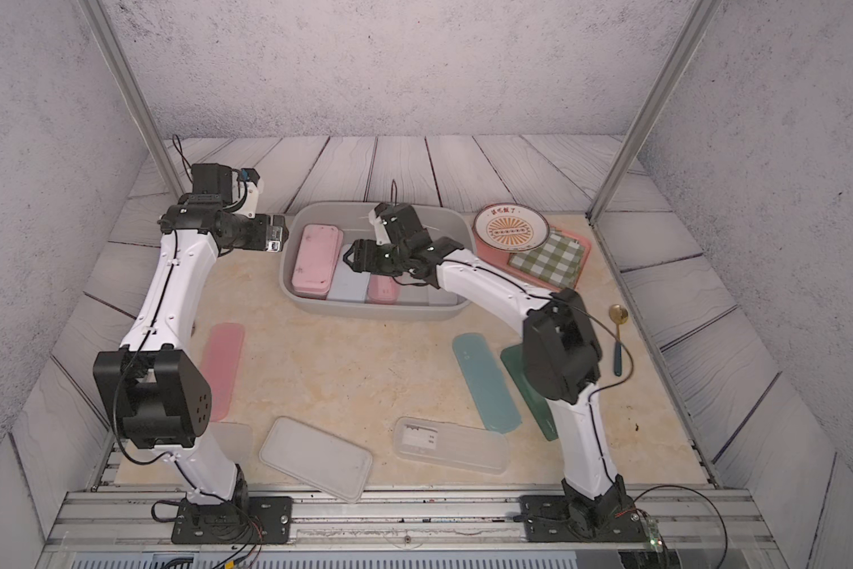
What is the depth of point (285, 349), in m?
0.968
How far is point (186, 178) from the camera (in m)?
1.173
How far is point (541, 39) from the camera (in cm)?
90.3
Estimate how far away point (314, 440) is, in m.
0.815
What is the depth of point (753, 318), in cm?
76.1
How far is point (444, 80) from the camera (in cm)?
97.1
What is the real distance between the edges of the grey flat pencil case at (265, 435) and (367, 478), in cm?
20.9
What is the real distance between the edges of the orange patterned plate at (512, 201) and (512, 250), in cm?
16.9
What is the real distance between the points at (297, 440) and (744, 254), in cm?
89.4
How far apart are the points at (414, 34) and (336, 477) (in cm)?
88.0
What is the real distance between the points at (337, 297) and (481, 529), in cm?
53.5
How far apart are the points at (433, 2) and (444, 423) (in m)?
0.836
